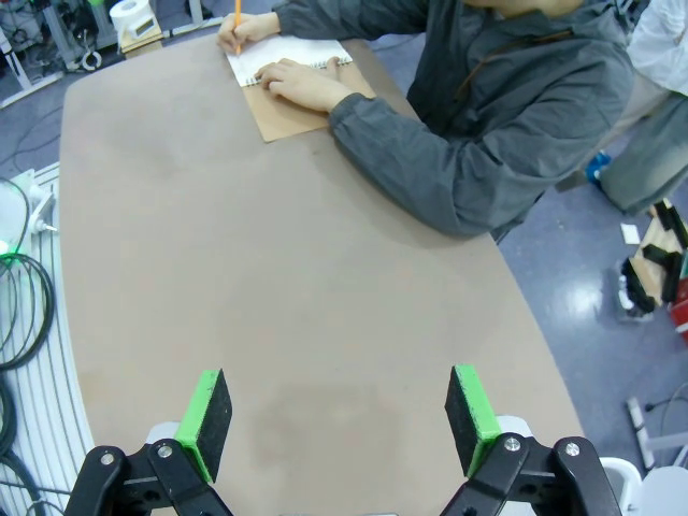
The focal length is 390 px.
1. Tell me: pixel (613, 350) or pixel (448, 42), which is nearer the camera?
Pixel (448, 42)
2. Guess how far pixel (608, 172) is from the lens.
1700 mm
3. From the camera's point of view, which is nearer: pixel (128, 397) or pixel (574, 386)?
Pixel (128, 397)
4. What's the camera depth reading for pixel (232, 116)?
572 mm
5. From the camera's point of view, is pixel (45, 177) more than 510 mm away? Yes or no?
Yes
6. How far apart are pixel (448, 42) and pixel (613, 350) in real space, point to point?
1575 mm
